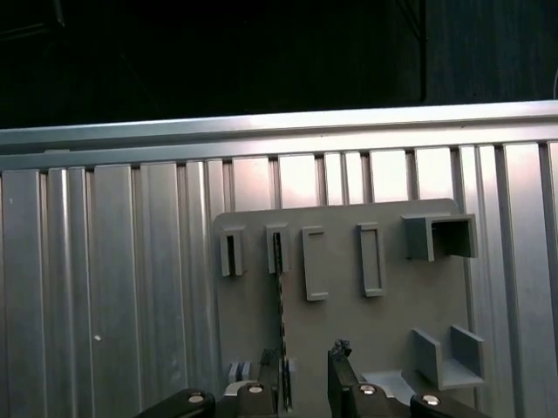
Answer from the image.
Question: need distance the gray holder at (x=366, y=326) to the slatted metal table at (x=105, y=288)
(Unit: centimetres) Return JSON.
Answer: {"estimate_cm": 22}

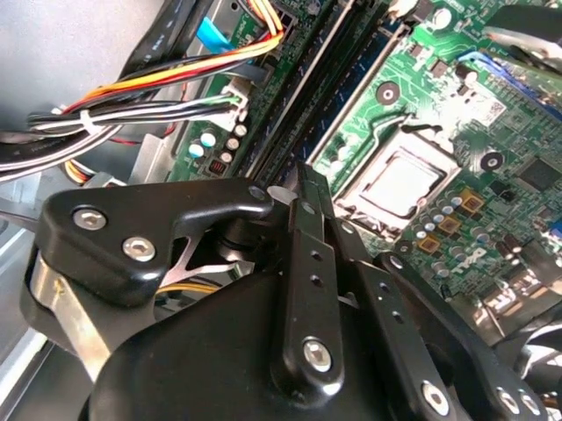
Question: need distance pixel (x=107, y=334) to the blue strip at (x=356, y=83)
(Unit: centimetres) Return JSON.
Answer: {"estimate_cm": 14}

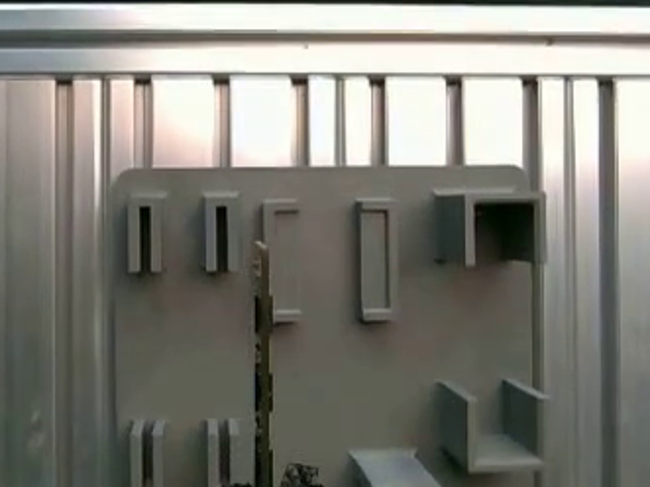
Question: need distance the grey fixture plate at (x=323, y=362) to pixel (x=558, y=158)
(Unit: centimetres) Return JSON.
Answer: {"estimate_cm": 16}

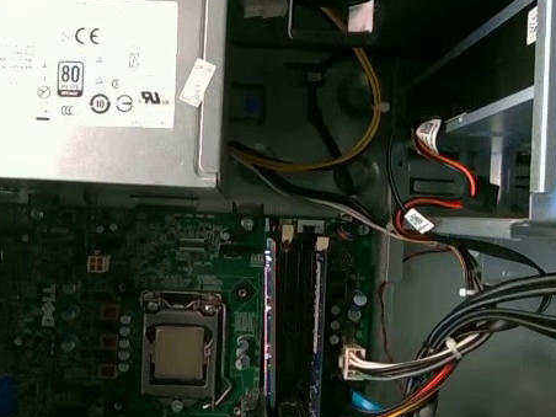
Question: need distance the CPU socket at (x=180, y=349) to the grey power supply at (x=36, y=55)
(Unit: centimetres) Return JSON.
Answer: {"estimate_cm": 19}

